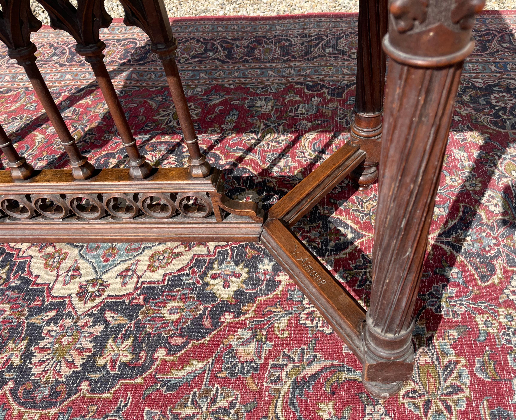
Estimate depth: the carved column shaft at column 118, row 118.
The depth is 1.149 m.
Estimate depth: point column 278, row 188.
The depth is 1.447 m.
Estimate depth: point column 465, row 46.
The depth is 0.709 m.
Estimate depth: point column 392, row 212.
The depth is 0.817 m.
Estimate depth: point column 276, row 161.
The depth is 1.521 m.
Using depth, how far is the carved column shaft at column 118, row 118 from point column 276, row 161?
Approximately 0.470 m.
